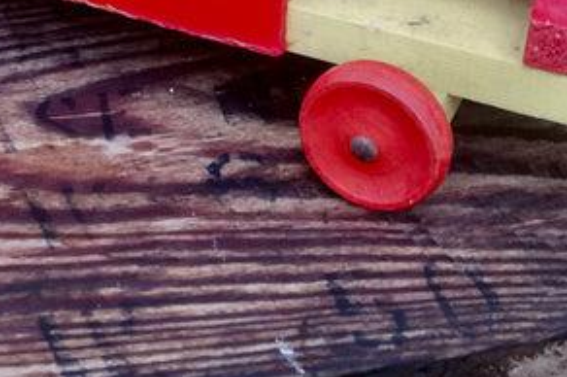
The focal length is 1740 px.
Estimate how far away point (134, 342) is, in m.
0.520
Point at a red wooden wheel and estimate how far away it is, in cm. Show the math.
Location: (375, 135)
Endpoints: (313, 84), (437, 185)
Apparent size = √((437 - 313)² + (185 - 84)²) = 160 px
Real size ≈ 5.3 cm
Depth = focal length × real size / apparent size = 1740 × 5.3 / 160 = 57.6 cm
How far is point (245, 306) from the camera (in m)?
0.533
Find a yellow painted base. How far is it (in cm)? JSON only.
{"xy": [490, 35], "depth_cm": 58.1}
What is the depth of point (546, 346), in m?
0.521
